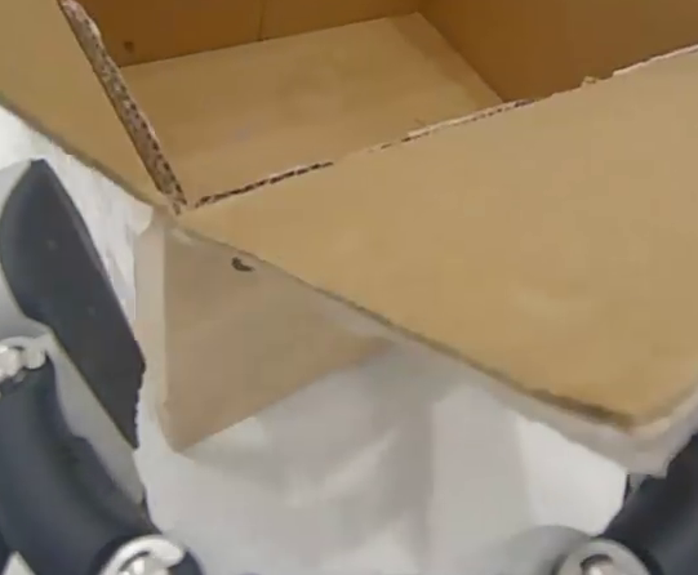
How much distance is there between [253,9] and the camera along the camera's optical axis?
16.17 inches

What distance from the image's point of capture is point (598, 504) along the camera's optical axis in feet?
1.058

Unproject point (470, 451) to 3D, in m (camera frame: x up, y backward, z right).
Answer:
(-0.080, -0.318, 0.060)

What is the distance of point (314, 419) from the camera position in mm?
307

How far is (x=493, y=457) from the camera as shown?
0.320 m

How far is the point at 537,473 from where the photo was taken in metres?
0.322

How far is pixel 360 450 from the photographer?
0.999ft

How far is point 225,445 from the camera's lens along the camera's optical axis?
291 millimetres

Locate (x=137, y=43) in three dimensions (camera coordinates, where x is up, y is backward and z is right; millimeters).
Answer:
(157, -383, -138)

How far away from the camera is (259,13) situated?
0.417 metres

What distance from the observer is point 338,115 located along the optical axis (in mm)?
419
